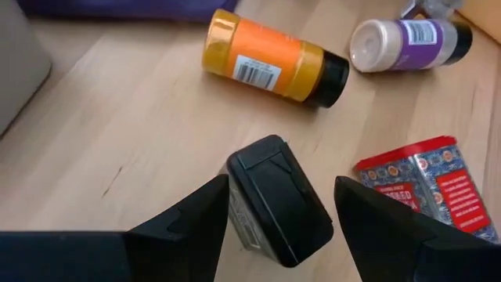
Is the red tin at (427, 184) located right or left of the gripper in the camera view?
right
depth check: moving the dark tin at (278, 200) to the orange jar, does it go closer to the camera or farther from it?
farther
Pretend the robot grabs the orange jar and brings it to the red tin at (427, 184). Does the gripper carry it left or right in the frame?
right
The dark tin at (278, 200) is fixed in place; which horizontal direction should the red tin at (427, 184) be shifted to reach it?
left
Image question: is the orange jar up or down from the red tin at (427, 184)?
up
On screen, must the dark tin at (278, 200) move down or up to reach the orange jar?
up
